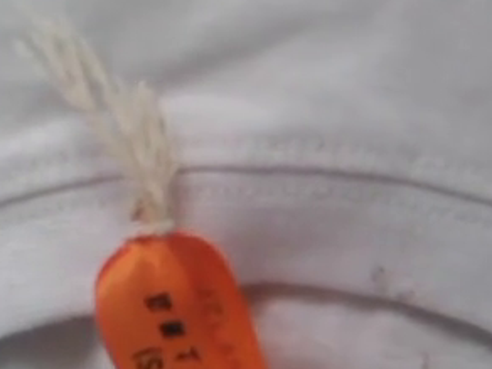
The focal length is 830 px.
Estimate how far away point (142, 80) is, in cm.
11.1
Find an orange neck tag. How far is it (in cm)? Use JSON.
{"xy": [172, 314], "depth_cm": 10.2}
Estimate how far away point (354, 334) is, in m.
0.120
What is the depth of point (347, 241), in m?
0.116
